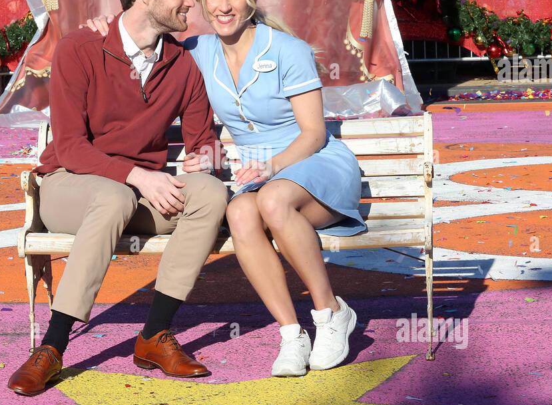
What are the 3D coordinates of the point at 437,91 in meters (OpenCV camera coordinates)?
(2.41, -1.66, 16.22)

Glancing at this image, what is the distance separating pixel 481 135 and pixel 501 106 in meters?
2.97

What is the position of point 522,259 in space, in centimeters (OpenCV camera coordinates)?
(140, 33, 621)

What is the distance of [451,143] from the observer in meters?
11.2

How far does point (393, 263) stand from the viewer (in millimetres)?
6312

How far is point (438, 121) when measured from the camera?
13.3m

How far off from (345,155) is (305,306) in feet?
3.19

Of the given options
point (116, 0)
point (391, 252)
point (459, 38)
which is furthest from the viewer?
point (459, 38)

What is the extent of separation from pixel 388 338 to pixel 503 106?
403 inches

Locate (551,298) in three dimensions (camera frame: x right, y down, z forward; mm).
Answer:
(1357, 477, 5393)

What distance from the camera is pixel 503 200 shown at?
7.99m

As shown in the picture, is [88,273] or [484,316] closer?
[88,273]

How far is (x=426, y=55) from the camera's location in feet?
54.4

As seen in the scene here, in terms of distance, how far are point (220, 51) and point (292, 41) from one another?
0.34m

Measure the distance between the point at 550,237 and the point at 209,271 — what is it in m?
2.15

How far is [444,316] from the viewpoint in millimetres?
5177

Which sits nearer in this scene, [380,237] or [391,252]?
[380,237]

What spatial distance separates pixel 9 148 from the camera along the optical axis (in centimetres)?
1140

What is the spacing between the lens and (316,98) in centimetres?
468

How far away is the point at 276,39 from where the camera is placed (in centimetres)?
470

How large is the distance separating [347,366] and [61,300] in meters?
1.21

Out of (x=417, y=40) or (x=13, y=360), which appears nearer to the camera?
(x=13, y=360)

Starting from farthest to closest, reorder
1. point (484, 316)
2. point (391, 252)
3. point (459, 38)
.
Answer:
point (459, 38) > point (391, 252) > point (484, 316)
